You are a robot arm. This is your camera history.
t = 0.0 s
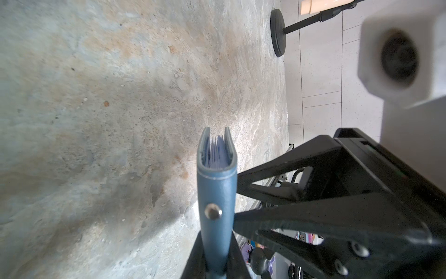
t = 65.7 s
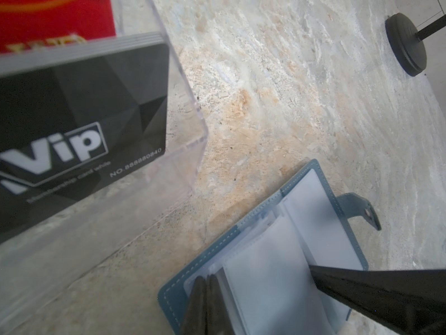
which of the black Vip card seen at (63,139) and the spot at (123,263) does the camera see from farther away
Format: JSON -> {"result": "spot at (123,263)"}
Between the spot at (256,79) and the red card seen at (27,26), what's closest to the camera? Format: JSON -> {"result": "red card seen at (27,26)"}
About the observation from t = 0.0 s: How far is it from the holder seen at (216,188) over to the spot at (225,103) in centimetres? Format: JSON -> {"result_cm": 20.3}
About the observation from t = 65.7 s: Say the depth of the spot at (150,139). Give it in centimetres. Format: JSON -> {"result_cm": 8.4}
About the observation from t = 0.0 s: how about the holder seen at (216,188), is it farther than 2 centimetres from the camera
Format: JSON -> {"result": true}
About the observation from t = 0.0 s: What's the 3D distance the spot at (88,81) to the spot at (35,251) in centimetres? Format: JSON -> {"result_cm": 9.8}
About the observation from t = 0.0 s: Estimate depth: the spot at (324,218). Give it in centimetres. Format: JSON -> {"result_cm": 7.6}
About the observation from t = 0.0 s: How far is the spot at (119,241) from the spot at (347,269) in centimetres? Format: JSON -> {"result_cm": 15.4}
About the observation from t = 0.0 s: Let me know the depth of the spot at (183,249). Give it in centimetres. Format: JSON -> {"result_cm": 17.2}
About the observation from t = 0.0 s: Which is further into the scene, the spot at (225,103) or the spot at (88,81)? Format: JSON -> {"result": "spot at (225,103)"}
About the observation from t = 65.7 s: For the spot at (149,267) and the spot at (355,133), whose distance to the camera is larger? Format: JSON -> {"result": "spot at (355,133)"}
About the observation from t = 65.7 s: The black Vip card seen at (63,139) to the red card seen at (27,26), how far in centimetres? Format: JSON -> {"result_cm": 3.0}
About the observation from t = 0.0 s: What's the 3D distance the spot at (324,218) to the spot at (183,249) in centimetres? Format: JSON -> {"result_cm": 14.9}
